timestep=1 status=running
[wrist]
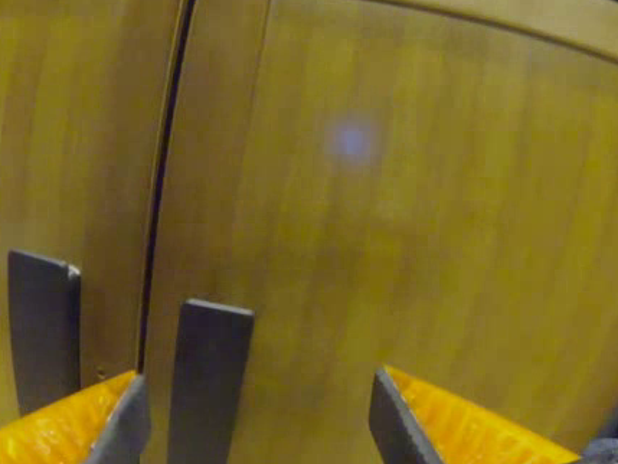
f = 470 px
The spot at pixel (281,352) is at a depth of 22 centimetres.
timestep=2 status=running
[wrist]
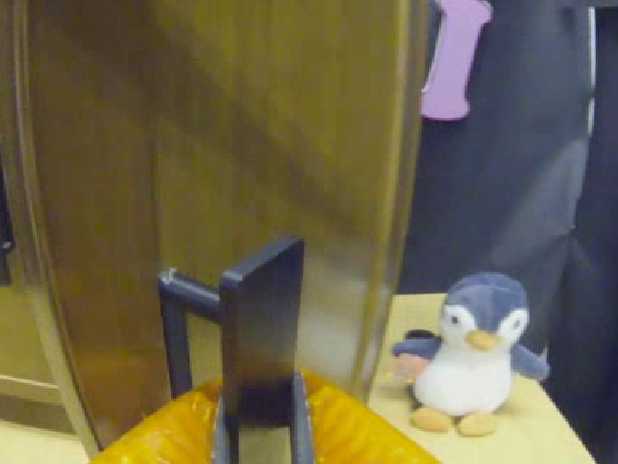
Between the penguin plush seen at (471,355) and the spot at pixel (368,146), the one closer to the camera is the spot at pixel (368,146).
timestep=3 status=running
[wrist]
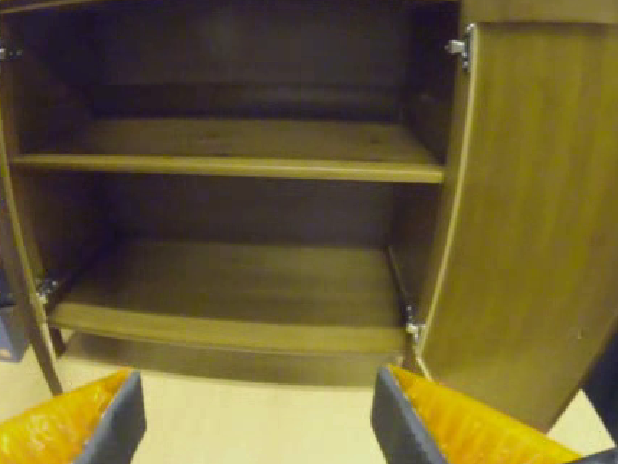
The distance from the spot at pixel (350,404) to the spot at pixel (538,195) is 45 centimetres.
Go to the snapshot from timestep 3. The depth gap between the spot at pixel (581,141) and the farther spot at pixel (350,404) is 35 centimetres.
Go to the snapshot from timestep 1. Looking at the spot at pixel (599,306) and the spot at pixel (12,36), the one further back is the spot at pixel (599,306).
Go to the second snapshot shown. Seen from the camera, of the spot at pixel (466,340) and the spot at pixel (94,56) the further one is the spot at pixel (466,340).
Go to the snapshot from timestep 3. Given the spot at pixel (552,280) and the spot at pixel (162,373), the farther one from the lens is the spot at pixel (162,373).
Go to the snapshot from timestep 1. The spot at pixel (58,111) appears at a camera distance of 19 centimetres.
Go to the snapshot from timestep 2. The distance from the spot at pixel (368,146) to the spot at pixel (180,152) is 15 centimetres.
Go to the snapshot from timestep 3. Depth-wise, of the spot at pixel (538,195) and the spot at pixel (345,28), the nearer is the spot at pixel (538,195).
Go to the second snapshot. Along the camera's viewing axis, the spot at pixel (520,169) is 94 centimetres out.
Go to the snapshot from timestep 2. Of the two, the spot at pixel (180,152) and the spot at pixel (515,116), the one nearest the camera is the spot at pixel (180,152).
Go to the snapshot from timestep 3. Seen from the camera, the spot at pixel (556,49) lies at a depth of 27 centimetres.
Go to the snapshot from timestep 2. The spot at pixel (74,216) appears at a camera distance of 11 centimetres.
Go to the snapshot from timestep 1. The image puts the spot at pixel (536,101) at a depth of 19 centimetres.
